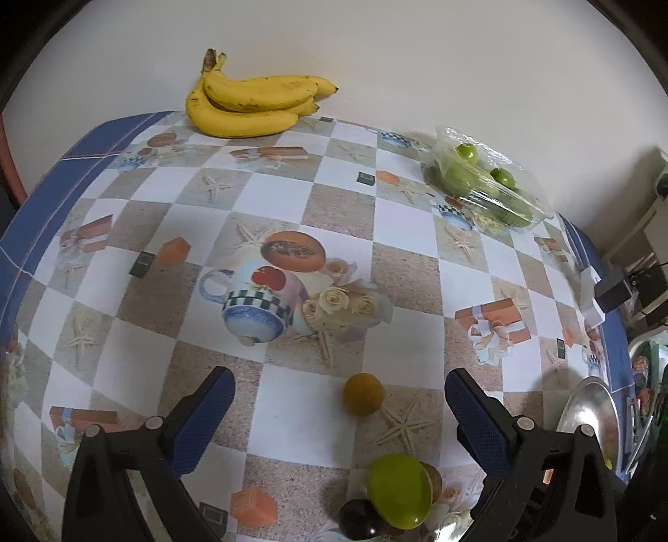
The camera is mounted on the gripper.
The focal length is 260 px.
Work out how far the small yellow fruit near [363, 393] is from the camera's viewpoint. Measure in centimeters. Its depth is about 14.6 cm.
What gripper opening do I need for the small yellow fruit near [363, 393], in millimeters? Probably around 27 mm.
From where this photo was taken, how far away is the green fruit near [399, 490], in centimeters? Somewhere near 10.2 cm.
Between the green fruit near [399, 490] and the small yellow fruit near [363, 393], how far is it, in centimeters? It comes to 6.4 cm.
